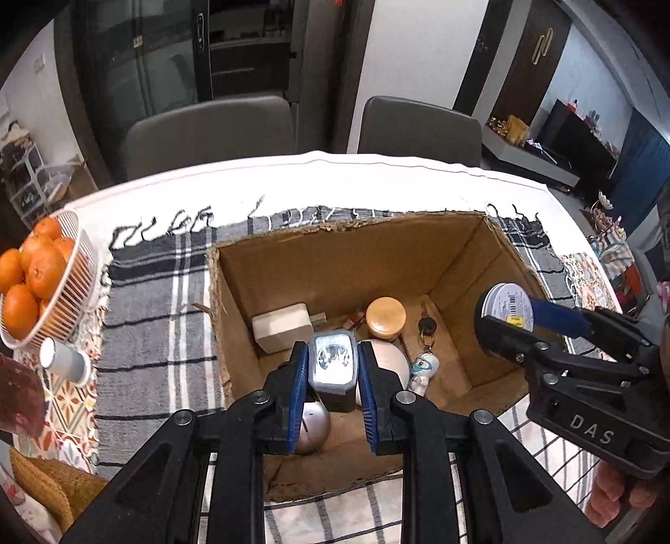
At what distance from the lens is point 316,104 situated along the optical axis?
4.060 feet

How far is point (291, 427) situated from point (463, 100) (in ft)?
11.096

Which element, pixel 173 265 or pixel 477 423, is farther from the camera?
pixel 173 265

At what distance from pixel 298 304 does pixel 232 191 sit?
272 millimetres

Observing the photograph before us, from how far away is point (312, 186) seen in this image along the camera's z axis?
1.357 feet

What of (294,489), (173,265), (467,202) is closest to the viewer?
(294,489)

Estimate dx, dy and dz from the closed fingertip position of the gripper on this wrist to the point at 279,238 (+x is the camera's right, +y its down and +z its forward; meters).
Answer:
(-0.033, -0.064, 0.027)

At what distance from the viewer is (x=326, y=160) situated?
45.9 centimetres

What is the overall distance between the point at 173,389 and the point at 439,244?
31.0 centimetres

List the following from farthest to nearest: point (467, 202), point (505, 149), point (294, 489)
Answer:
1. point (505, 149)
2. point (467, 202)
3. point (294, 489)

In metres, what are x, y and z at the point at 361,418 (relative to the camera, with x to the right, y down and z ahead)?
(0.029, 0.133, 0.231)

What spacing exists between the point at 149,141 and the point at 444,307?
60.4 centimetres

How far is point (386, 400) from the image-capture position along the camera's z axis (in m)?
0.078

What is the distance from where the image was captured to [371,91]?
101.4cm

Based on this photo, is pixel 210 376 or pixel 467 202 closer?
pixel 210 376

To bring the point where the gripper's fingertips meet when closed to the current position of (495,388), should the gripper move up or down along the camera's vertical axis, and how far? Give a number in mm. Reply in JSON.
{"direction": "down", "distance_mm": 60}

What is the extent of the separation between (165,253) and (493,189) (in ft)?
2.269

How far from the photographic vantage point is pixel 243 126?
41.1cm

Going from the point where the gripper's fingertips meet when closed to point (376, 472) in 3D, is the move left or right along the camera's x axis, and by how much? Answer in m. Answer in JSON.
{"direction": "right", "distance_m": 0.023}

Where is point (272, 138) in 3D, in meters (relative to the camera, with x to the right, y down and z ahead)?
(-0.117, -0.287, 0.439)

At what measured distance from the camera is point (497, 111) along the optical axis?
176.5 centimetres

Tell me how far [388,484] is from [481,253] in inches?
9.91

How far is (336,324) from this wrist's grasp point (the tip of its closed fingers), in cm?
15.0

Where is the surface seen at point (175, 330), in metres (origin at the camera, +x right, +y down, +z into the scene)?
(-0.184, 0.054, 0.259)

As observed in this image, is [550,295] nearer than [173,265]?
No

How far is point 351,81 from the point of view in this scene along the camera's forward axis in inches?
37.69

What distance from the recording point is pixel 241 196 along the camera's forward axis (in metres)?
0.385
